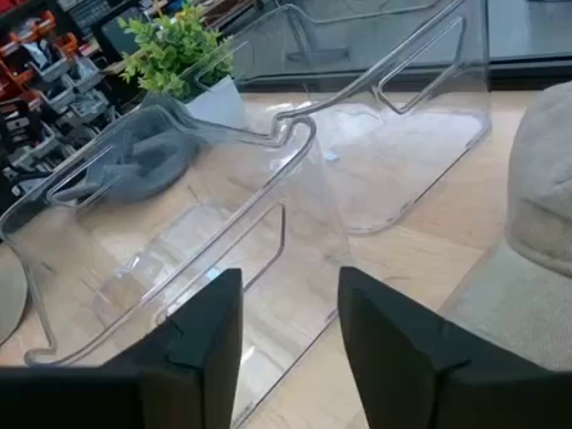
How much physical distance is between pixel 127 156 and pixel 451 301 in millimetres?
456

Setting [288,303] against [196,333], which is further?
[288,303]

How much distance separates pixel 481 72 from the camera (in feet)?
0.984

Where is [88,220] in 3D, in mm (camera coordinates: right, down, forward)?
(-266, 8, 529)

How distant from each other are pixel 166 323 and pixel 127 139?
1.799 ft

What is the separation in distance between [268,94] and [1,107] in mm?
335

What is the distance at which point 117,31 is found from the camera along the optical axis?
216.7 cm

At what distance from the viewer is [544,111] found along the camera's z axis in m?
0.213

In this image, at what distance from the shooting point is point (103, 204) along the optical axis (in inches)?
21.44

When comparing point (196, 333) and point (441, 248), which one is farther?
point (441, 248)

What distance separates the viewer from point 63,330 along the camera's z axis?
0.353 metres

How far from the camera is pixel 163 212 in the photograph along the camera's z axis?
0.448 m

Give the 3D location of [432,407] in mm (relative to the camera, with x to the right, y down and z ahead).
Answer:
(21, 29, 63)

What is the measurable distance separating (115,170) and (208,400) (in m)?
0.487

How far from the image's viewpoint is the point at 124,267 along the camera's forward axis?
39.4 centimetres

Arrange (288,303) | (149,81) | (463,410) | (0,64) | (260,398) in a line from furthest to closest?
1. (0,64)
2. (149,81)
3. (288,303)
4. (260,398)
5. (463,410)

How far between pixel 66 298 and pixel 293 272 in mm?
251

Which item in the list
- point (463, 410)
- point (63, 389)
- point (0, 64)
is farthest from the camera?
point (0, 64)

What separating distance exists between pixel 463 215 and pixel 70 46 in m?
2.471

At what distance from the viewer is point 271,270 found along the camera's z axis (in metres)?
0.304

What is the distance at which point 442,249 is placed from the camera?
256 millimetres

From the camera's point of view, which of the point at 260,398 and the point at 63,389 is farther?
the point at 260,398

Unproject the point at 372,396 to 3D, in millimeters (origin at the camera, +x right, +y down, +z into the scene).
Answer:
(17, 37, 84)
